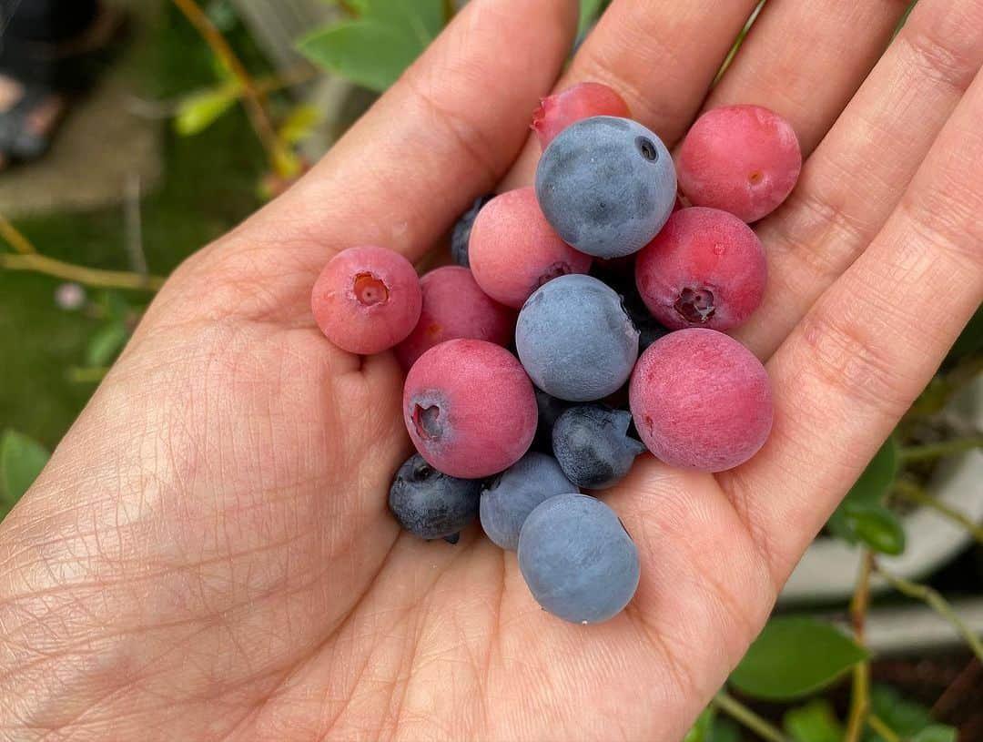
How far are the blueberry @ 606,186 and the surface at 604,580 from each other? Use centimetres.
Looks like 5 cm.

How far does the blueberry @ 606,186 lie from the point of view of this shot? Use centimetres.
The camera is 18 cm from the blueberry @ 606,186.

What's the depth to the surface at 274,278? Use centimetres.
Close to 20 cm.

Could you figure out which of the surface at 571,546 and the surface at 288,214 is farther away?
The surface at 288,214, I'd say.

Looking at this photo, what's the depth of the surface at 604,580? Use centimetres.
17 cm or so.

